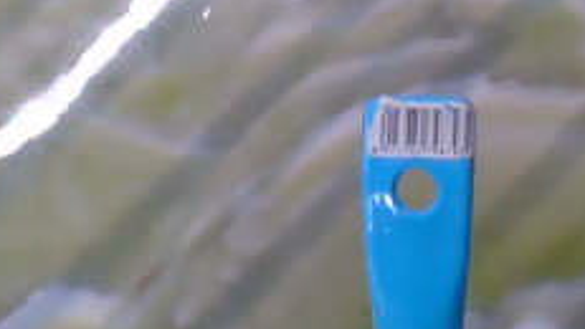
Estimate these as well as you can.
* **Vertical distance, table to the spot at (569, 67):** 0.0 cm
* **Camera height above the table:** 34.2 cm
